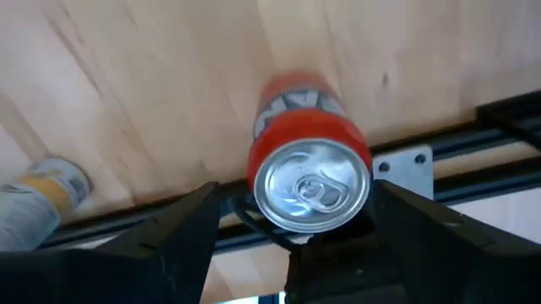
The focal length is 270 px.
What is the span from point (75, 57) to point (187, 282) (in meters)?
0.229

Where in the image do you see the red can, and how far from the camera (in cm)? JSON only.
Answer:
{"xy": [310, 172], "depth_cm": 11.7}

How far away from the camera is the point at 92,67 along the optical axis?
0.225 m

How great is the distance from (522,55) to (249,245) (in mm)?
286

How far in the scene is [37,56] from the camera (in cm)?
22.2

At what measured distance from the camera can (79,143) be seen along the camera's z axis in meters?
0.259

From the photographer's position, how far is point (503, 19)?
0.200 meters

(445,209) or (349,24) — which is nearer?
(445,209)

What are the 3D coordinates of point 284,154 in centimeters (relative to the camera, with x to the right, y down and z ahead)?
(0.6, 0.2, 11.4)

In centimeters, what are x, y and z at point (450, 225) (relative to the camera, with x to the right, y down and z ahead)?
(4.7, 1.9, 7.0)

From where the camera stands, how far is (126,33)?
0.695 ft

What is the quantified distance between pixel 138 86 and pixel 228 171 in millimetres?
110

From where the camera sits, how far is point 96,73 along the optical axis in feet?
0.745

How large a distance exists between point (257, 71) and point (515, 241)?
0.631ft

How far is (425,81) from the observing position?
0.222m

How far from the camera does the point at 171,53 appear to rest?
21.8 cm

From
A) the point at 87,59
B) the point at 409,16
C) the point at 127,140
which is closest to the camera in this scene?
the point at 409,16

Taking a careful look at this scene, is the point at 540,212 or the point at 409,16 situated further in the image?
the point at 540,212
